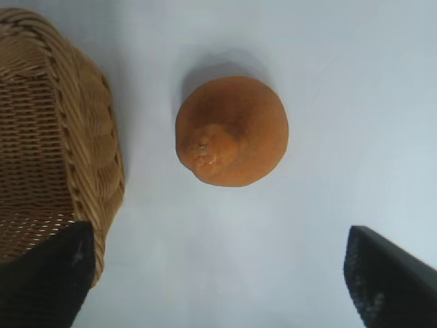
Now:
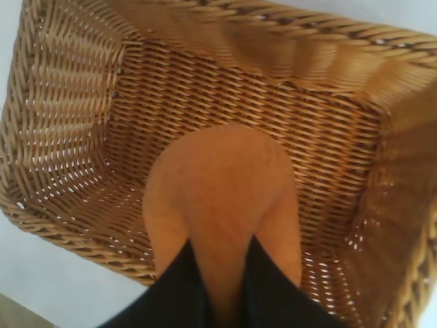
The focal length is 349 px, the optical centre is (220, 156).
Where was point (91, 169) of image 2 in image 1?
out of view
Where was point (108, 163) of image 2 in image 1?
out of view
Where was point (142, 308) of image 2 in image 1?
on the gripper
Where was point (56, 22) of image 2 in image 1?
out of view
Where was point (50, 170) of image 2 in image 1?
out of view
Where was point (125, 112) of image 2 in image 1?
out of view
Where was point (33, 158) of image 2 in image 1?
out of view
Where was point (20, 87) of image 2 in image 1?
out of view
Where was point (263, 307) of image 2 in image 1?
on the gripper
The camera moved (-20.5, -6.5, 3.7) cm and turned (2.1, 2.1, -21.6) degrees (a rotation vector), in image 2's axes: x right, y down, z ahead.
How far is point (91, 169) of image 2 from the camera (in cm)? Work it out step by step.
In image 1: out of view, so can't triangulate
Depth ≈ 31.5 cm
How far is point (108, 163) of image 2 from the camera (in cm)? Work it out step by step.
In image 1: out of view, so can't triangulate
Depth ≈ 32.2 cm
